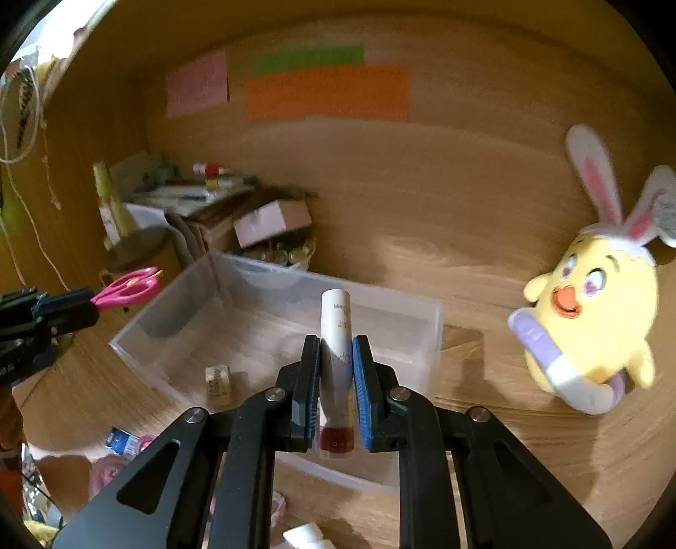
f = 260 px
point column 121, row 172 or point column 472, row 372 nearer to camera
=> point column 472, row 372
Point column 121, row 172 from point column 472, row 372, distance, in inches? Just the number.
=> 22.7
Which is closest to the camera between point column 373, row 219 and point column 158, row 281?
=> point column 158, row 281
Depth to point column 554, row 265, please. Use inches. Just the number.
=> 9.6
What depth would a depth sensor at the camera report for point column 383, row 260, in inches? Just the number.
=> 13.5
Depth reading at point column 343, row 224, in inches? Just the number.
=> 13.2
